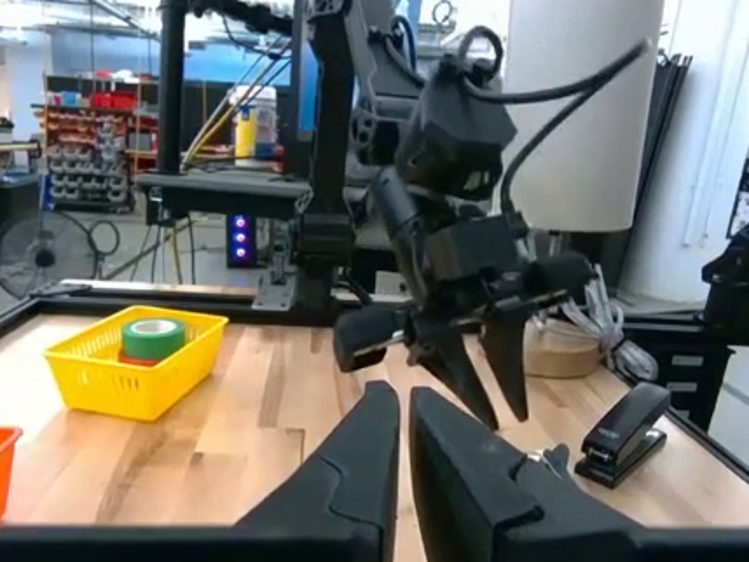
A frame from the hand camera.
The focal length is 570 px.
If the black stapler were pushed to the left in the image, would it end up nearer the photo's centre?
Yes.
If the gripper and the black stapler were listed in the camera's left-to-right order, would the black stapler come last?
Yes.
